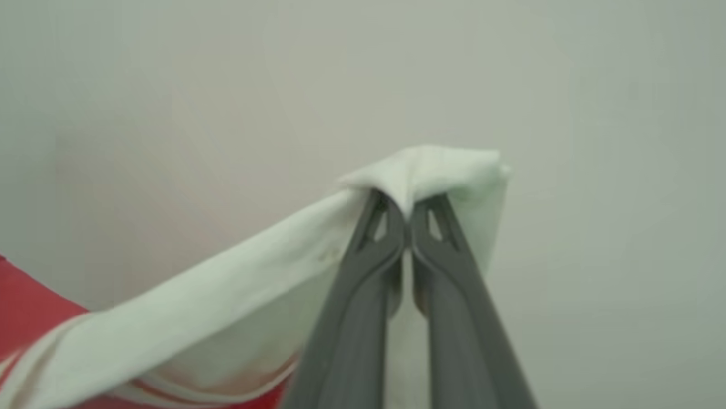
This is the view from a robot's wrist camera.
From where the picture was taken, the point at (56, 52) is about 39.7 centimetres away.
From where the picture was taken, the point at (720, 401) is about 27.8 centimetres away.
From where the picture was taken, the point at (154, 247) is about 40.5 centimetres away.
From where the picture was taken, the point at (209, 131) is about 35.8 centimetres away.
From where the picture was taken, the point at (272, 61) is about 32.6 centimetres away.
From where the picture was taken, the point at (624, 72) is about 27.5 centimetres away.
